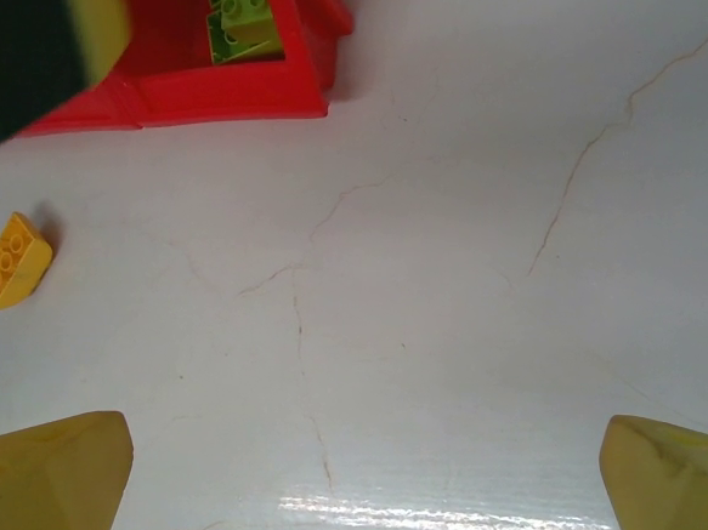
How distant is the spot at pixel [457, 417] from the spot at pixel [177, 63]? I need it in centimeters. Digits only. 25.2
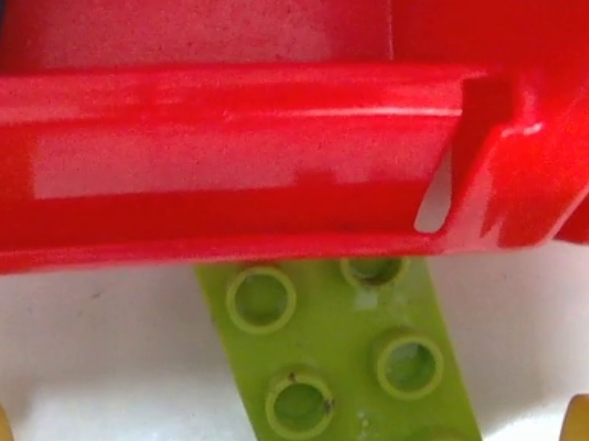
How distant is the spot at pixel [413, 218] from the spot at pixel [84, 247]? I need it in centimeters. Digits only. 3.7
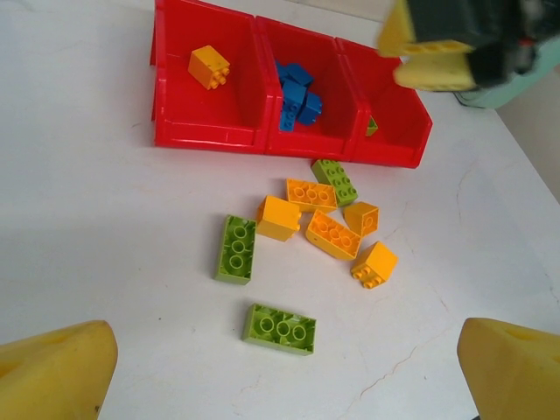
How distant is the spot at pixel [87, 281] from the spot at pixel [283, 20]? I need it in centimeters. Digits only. 53.5
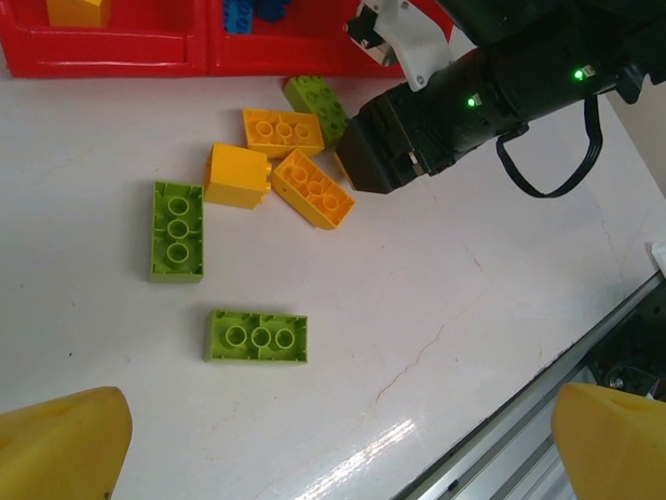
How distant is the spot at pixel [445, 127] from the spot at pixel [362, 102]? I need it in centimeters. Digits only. 15.1
